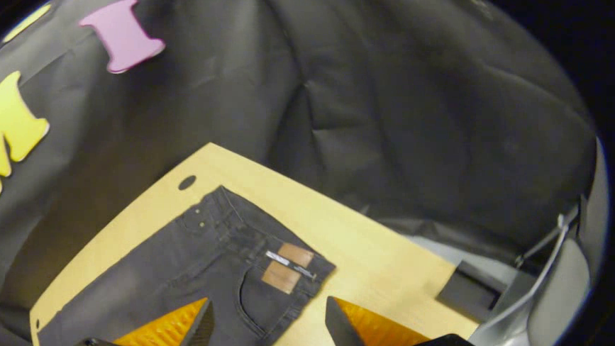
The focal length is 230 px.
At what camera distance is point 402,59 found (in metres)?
0.569

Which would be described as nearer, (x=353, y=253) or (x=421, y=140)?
(x=353, y=253)

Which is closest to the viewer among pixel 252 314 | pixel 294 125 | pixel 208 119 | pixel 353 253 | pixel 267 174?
pixel 252 314

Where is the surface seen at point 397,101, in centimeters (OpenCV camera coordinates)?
(30.3, -27.5, 68.8)

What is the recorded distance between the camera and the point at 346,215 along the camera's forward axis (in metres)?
0.324

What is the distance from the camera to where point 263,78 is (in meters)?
0.668

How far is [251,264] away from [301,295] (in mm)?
80

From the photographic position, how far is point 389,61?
1.960ft

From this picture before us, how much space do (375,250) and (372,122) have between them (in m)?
0.625

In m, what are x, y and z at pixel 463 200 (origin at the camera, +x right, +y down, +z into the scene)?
(0.663, 0.091, 0.794)

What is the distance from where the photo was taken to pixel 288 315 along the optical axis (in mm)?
197

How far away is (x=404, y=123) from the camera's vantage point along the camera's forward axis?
2.399 feet

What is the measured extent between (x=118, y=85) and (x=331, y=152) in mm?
773

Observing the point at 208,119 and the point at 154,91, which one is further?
the point at 208,119

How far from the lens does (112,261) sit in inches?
12.74

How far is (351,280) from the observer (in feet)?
0.776

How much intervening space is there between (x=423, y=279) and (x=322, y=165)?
760mm

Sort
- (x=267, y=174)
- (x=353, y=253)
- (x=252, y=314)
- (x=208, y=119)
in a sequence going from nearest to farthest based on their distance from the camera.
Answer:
(x=252, y=314) < (x=353, y=253) < (x=267, y=174) < (x=208, y=119)

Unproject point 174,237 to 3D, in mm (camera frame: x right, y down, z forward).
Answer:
(-233, 124, 336)

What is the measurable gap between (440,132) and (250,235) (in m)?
0.712

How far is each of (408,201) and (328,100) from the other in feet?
1.868

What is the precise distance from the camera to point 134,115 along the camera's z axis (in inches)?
17.88

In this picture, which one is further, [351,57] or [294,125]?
[294,125]
